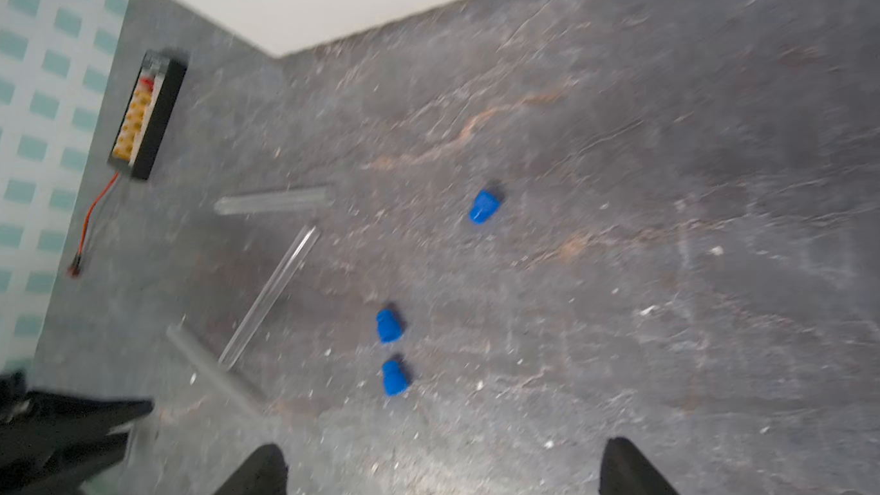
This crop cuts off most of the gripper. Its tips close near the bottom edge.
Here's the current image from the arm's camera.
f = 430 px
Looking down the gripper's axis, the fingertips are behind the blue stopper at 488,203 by 21 cm.
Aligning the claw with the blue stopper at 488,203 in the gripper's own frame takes 3 cm to the right and 3 cm down.
